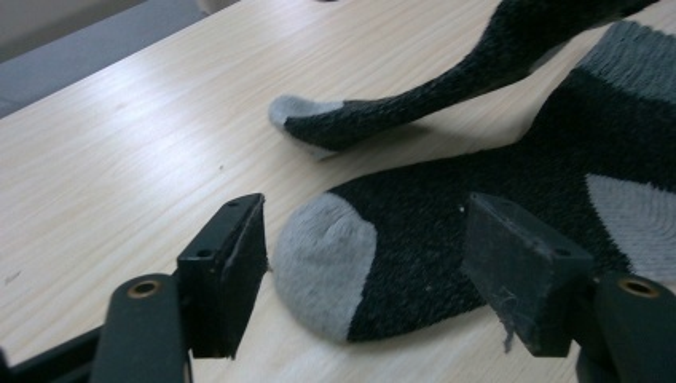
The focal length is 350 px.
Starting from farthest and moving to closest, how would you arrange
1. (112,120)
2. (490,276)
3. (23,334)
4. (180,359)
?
(112,120) > (23,334) > (490,276) > (180,359)

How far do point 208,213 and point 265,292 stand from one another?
0.071m

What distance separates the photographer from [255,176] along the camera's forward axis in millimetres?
235

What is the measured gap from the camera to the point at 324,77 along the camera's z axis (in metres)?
0.292

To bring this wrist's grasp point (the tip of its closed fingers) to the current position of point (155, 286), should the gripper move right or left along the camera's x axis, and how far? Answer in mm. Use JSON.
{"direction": "left", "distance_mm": 46}

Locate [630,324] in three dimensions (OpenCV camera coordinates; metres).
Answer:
(0.046, 0.021, 0.054)

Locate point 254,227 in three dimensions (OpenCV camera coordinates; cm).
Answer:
(-2.2, 0.9, 9.2)

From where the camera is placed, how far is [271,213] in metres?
0.215

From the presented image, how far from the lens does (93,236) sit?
22.3 centimetres

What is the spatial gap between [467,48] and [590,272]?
0.879ft

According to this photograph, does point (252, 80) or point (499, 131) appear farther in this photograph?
point (252, 80)

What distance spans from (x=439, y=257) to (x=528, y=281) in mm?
97

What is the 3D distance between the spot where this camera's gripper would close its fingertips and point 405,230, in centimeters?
7.6

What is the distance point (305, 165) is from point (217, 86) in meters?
0.133

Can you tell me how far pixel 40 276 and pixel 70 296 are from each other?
3.0 cm

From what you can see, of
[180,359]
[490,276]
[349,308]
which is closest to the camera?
[180,359]

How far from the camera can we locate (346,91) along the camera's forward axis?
27.6cm

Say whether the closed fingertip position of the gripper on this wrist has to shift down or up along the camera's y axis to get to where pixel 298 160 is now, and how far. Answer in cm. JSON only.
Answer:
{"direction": "up", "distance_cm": 2.9}

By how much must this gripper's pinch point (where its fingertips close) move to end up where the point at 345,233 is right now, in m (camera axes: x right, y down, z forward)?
(-0.006, 0.014, 0.061)

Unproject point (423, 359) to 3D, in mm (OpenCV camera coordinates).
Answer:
(38, 75, 154)

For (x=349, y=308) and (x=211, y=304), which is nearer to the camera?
(x=211, y=304)

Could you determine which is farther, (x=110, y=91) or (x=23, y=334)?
(x=110, y=91)

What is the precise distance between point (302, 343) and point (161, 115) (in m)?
0.229

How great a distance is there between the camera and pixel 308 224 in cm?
18.0

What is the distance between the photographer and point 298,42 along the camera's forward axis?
332 mm

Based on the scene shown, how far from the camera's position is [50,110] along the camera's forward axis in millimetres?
320

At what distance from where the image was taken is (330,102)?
0.256 metres
